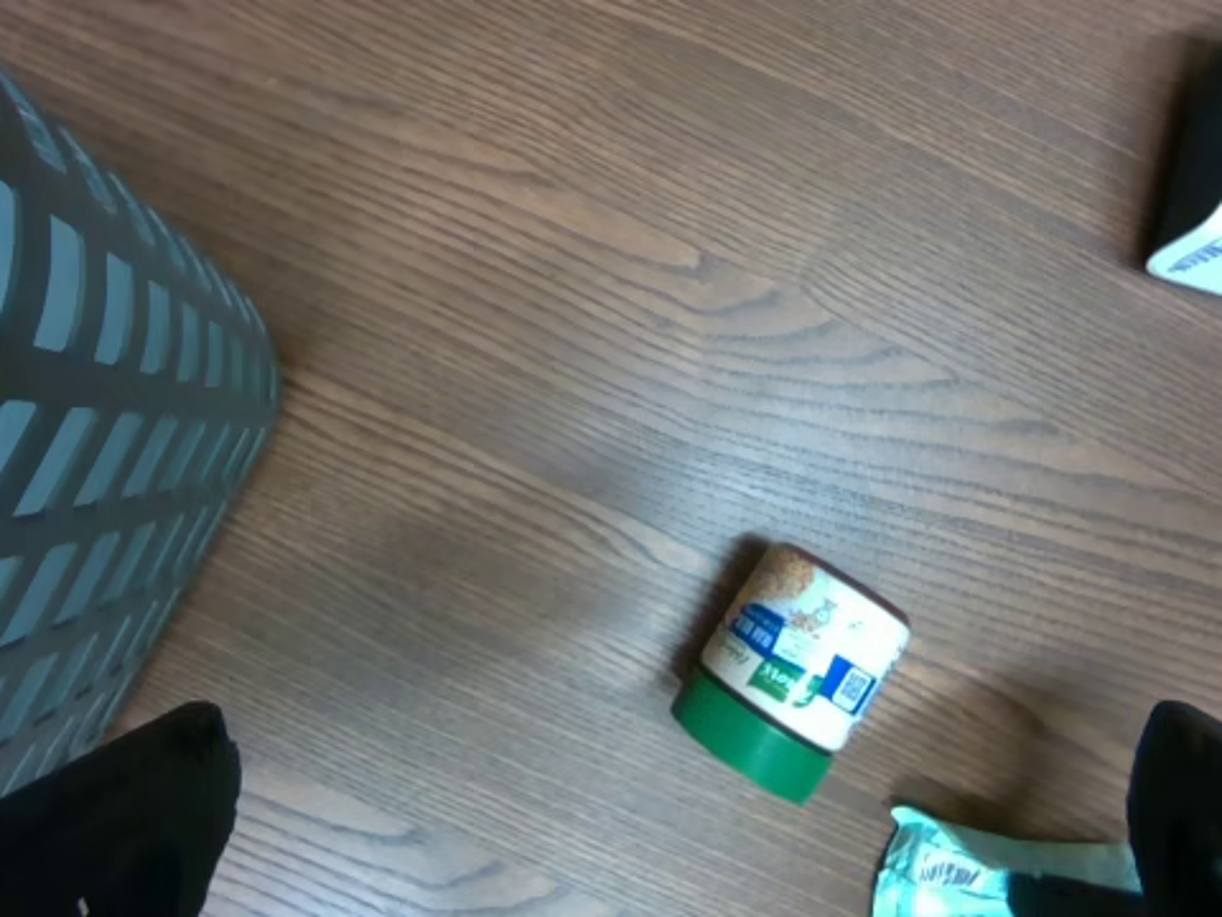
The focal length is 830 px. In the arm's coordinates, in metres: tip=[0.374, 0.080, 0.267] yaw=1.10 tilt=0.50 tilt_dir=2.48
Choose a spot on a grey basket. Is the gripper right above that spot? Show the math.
Grey basket: at (52, 408)
Going straight down, the gripper lands at: (576, 555)
Error right in the image ~ -0.107 m
Error up in the image ~ 0.044 m
Image right, in the arm's axes = (cos(yaw), sin(yaw)) = (cos(1.10), sin(1.10)) = (0.454, 0.891)
Image up, in the arm's axes = (-sin(yaw), cos(yaw)) = (-0.891, 0.454)
Move = error right * image right + error up * image up = -0.107 * (0.454, 0.891) + 0.044 * (-0.891, 0.454) = (-0.088, -0.075) m
Target = tip + move = (0.374, 0.080) + (-0.088, -0.075) = (0.286, 0.005) m
Length of the move = sqrt((-0.088)**2 + (-0.075)**2) = 0.116 m
Lined up (within 0.02 m)? 0.116 >= 0.02, so no
